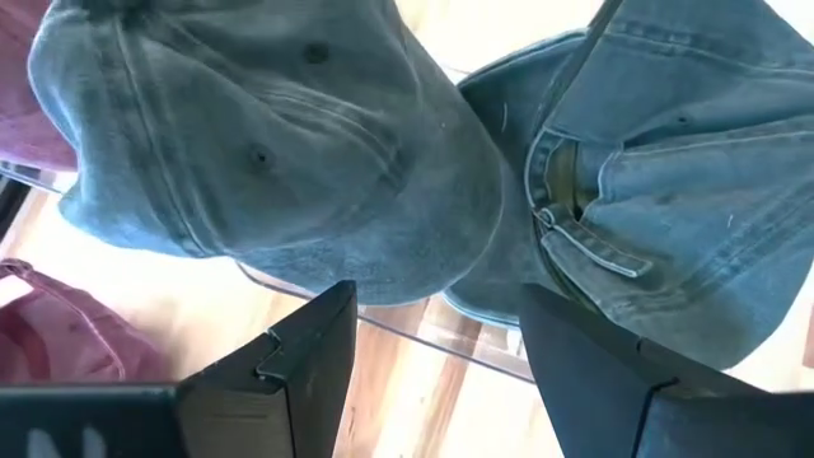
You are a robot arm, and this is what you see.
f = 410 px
Fingertips to the hat at x=267, y=121, what's the distance? (Unit: inches) Return JSON. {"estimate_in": 3.5}
The maroon cloth at x=34, y=146 left of the gripper? Return JSON. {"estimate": true}
How far forward must the end effector still travel before its fingertips draw even with the maroon cloth at x=34, y=146? (Unit: inches) Return JSON. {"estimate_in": 8.5}
